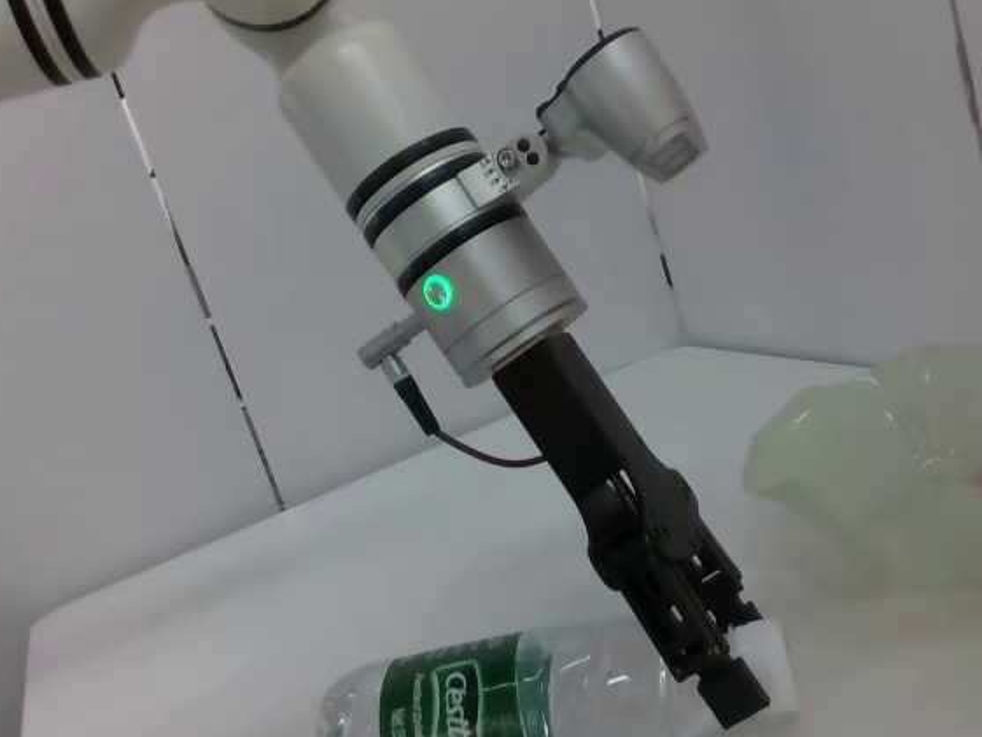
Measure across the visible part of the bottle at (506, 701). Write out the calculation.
Real size ≈ 17.8 cm
Endpoints: (322, 701), (795, 701)
Apparent size = 795 - 322 = 473 px
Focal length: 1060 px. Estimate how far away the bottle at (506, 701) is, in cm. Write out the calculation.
Distance = focal length × real size / apparent size = 1060 × 17.8 / 473 = 39.9 cm
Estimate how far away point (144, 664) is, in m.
0.66
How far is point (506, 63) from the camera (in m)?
0.92
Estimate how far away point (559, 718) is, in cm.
37.1
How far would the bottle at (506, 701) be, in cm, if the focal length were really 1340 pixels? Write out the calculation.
Distance = focal length × real size / apparent size = 1340 × 17.8 / 473 = 50.4 cm
